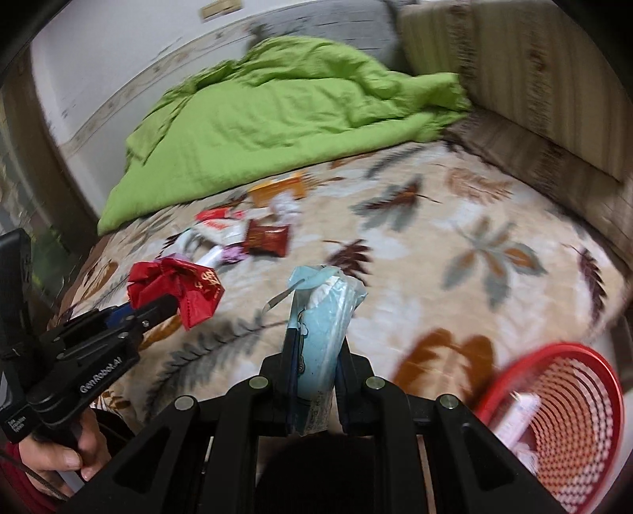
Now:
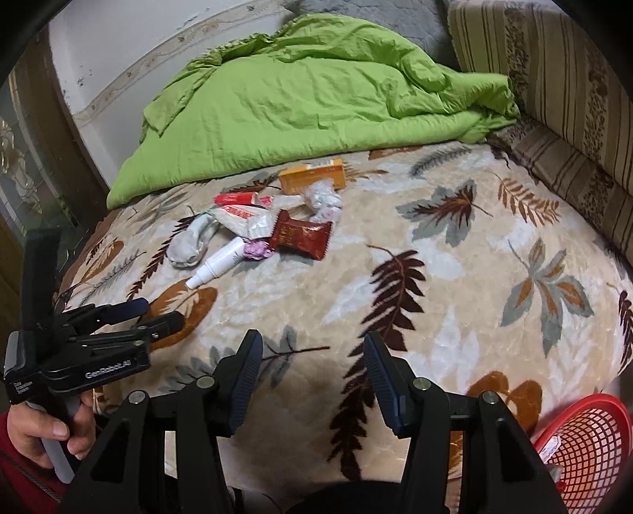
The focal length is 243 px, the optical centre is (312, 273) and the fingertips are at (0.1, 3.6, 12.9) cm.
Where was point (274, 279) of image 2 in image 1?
[247, 276]
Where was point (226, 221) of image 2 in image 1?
[206, 233]
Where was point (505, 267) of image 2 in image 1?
[448, 243]
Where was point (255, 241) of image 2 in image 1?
[230, 247]
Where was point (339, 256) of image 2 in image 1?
[299, 251]
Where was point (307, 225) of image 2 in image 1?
[271, 229]
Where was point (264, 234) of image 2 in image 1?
[237, 240]
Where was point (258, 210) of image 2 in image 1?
[232, 222]
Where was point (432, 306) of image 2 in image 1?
[378, 281]
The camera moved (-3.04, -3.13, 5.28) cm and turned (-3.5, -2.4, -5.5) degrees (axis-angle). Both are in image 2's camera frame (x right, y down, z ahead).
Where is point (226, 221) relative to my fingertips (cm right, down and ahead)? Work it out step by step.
Match in image 1: (206, 233)
Lens distortion: too large to triangulate
Depth by eye: about 31.5 cm
Right of the camera: about -11.9 cm
Down from the camera: about -7.2 cm
Offset = (right, down, depth) - fingertips = (-11.9, -7.2, 31.5) - (0.1, 3.6, 12.9) = (-12.0, -10.8, 18.6) cm
Is that point where the fingertips would close? no
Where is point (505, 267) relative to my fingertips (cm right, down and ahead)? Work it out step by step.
Match in image 1: (448, 243)
Lens distortion: too large to triangulate
Depth by eye: about 20.9 cm
Right of the camera: about 21.7 cm
Down from the camera: about -0.6 cm
Offset = (right, down, depth) - fingertips = (21.7, -0.6, 20.9) - (0.1, 3.6, 12.9) = (21.6, -4.2, 8.0) cm
Is that point where the fingertips would close? no
